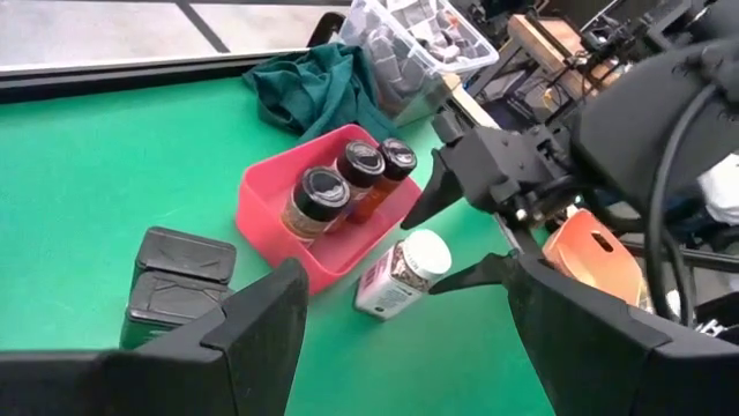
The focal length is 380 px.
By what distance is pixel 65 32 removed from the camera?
1445 millimetres

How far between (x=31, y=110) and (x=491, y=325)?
533 mm

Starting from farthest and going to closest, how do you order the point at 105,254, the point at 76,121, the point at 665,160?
the point at 76,121 > the point at 105,254 > the point at 665,160

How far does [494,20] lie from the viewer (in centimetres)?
244.2

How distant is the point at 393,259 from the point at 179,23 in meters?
2.030

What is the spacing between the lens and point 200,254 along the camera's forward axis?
0.809 ft

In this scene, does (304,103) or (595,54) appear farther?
(595,54)

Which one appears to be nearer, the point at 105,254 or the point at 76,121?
the point at 105,254

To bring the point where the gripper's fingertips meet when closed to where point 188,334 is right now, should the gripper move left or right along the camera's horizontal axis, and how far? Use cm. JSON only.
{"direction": "left", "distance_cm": 4.1}

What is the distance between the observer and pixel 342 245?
0.422m

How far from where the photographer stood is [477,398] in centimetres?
40.2

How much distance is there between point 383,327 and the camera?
392 millimetres

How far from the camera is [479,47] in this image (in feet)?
2.146

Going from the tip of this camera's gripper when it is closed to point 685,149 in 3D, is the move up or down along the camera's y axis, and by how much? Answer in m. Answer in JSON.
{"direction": "up", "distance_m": 0.048}

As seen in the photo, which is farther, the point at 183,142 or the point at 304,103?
the point at 304,103

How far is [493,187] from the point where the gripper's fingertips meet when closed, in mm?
137

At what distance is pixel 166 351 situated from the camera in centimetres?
5.6

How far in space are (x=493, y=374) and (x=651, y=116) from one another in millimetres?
348

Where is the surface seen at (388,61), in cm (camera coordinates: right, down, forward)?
(2.2, -20.9, 52.2)

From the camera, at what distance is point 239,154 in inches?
16.61

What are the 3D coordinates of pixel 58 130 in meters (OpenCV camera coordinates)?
(-0.281, -0.073, 0.330)

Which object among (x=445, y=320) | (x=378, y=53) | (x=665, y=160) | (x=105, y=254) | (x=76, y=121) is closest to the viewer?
(x=665, y=160)

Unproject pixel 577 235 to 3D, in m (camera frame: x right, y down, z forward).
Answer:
(0.369, 0.042, 0.670)

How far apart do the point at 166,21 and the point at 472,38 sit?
174.7cm

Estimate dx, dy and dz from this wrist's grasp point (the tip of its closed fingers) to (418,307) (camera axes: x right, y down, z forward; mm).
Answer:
(42, 92, 322)

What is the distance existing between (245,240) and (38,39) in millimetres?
1635

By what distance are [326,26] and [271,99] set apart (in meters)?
0.298
